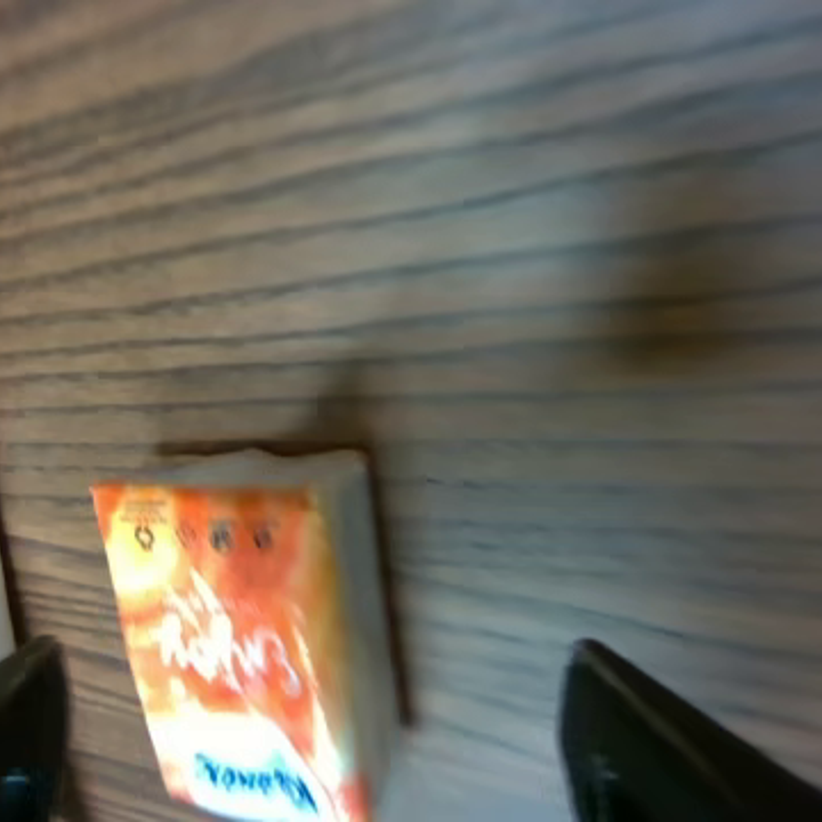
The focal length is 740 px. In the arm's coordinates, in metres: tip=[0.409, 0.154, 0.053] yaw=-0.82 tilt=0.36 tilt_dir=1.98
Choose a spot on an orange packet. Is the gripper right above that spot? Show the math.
Orange packet: pixel (238, 535)
Spot straight below the gripper: (412, 497)
Offset right in the picture ≈ -0.025 m
Offset up in the picture ≈ 0.001 m
Picture right, in the arm's axes = (cos(yaw), sin(yaw)) = (cos(-0.82), sin(-0.82)) = (0.682, -0.731)
Picture up, in the arm's axes = (-sin(yaw), cos(yaw)) = (0.731, 0.682)
Move = offset right · picture right + offset up · picture up = -0.025 · (0.682, -0.731) + 0.001 · (0.731, 0.682) = (-0.016, 0.019) m
Goal = tip + move = (0.409, 0.154) + (-0.016, 0.019) = (0.393, 0.173) m
Length of the move = √((-0.016)² + 0.019²) = 0.025 m
Lined up (within 0.02 m)? 0.025 ≥ 0.02, so no
